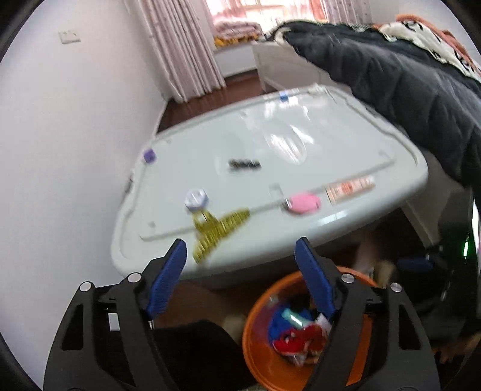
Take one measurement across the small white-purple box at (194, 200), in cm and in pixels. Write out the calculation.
True span ≈ 4.1 cm
Edge pixels: (184, 203), (208, 198)
Span in the image = √((208 - 184)² + (203 - 198)²) = 25 px
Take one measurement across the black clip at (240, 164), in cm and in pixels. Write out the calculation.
True span ≈ 6.0 cm
Edge pixels: (228, 164), (260, 164)
Span in the image = 260 - 228 = 32 px
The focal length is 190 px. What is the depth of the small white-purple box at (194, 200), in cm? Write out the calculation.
Distance = focal length × true span / span in the image = 190 × 4.1 / 25 = 31.2 cm
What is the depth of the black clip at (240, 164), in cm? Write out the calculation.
Distance = focal length × true span / span in the image = 190 × 6.0 / 32 = 35.6 cm
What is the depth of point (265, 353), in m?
0.290
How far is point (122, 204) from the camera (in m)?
0.362
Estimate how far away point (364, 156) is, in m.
0.280
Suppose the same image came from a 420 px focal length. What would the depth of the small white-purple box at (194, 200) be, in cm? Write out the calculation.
Distance = focal length × true span / span in the image = 420 × 4.1 / 25 = 68.9 cm
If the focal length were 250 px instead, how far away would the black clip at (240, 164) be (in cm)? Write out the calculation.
Distance = focal length × true span / span in the image = 250 × 6.0 / 32 = 46.9 cm
